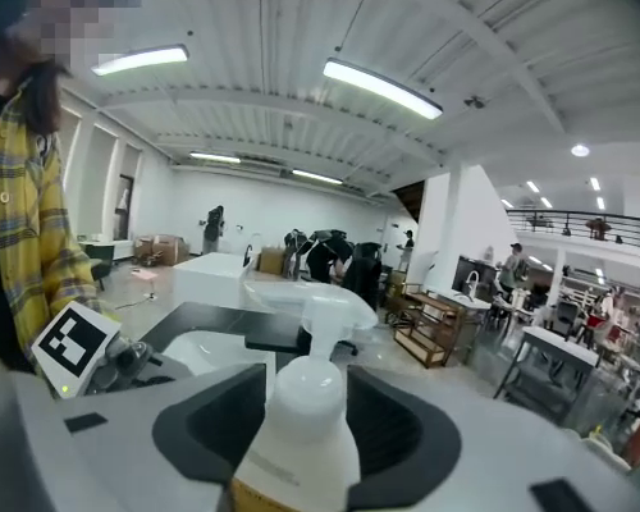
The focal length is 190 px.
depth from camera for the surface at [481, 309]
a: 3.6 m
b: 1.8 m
b

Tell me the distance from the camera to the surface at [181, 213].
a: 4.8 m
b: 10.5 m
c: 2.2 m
a

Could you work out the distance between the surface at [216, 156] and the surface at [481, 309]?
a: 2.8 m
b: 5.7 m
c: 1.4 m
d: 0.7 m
b

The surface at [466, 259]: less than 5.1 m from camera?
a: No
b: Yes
b

